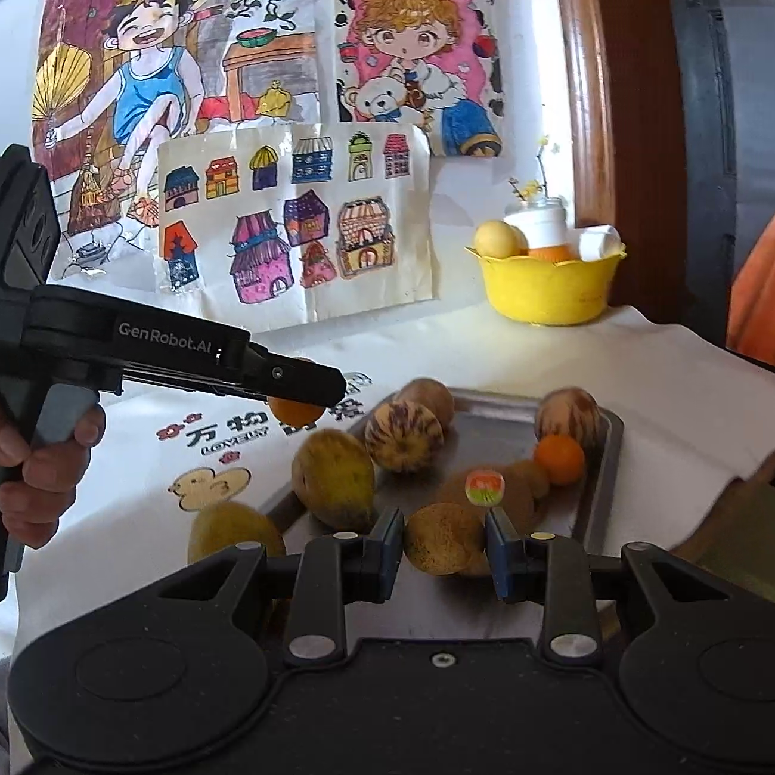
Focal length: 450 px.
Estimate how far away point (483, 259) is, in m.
0.54
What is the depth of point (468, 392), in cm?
39.4
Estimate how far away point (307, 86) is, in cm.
42.9
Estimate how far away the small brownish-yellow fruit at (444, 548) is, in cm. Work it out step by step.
Physical size ≈ 2.2 cm
Opposite edges: (444, 503), (444, 574)
Size in pixels = 574 - 503 = 71 px
Distance from the camera = focal length * physical size / size in pixels = 450 * 2.2 / 71 = 13.9 cm
